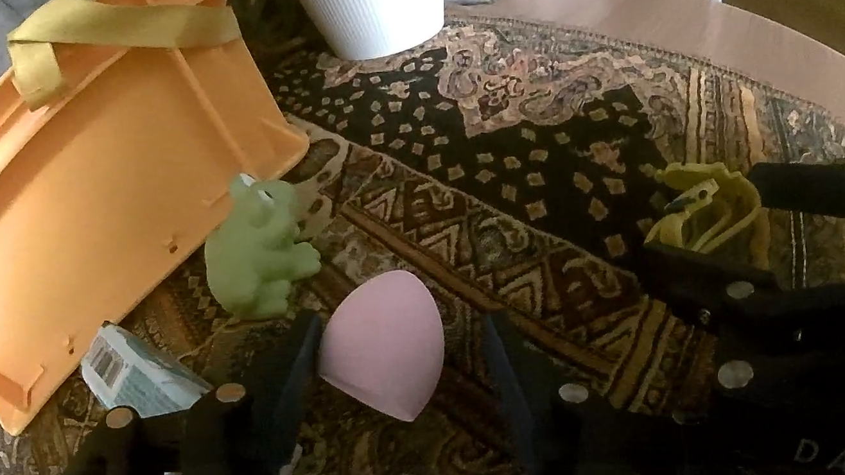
Taking x to grow rightward, would the offset dx = x_object - x_centre for the green soft frog be negative or positive?
Negative.

Swinging the camera right or left: which one points it more at the green soft frog?
Left.

If the camera pans left, does the orange basket at (84, 193) leave the frame earlier or later than whatever is at the centre right now?
Later.

Swinging the camera to the left, is the small printed box at (139, 370) lost from view later or earlier than the middle of the current shot?
Later.

